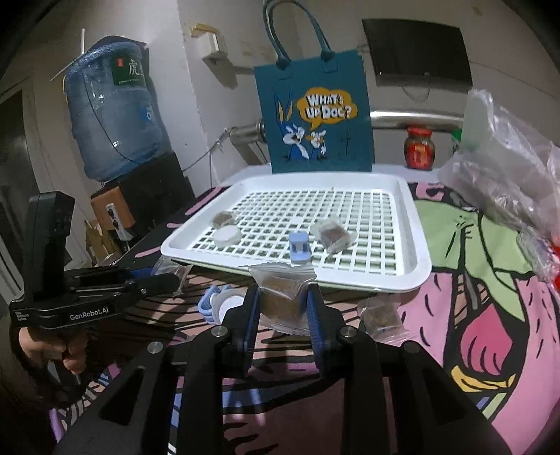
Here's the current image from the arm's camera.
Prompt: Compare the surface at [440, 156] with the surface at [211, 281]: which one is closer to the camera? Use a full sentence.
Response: In this photo, of the surface at [440, 156] and the surface at [211, 281], the one closer to the camera is the surface at [211, 281].

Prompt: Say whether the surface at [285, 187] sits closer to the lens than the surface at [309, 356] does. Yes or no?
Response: No.

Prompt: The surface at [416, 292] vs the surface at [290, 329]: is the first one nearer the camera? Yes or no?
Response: No.

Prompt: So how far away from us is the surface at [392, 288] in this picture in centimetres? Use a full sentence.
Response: From the look of it, the surface at [392, 288] is 14.3 centimeters from the camera.

